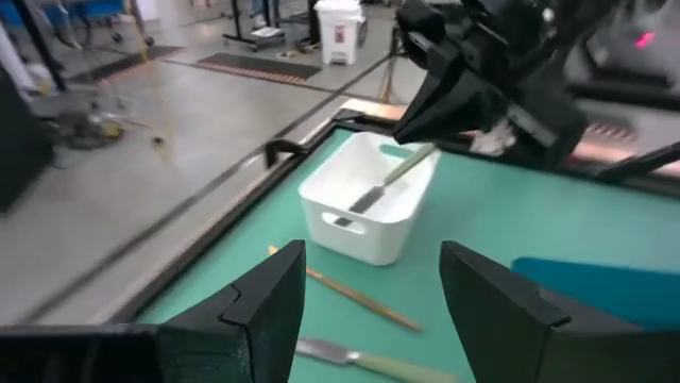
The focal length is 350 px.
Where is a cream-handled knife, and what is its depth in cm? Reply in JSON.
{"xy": [317, 349], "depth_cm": 33.2}
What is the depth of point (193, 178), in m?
2.072
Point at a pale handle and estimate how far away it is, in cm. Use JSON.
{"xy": [423, 152], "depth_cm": 49.9}
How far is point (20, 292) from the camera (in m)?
1.421
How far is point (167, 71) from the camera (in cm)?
350.4
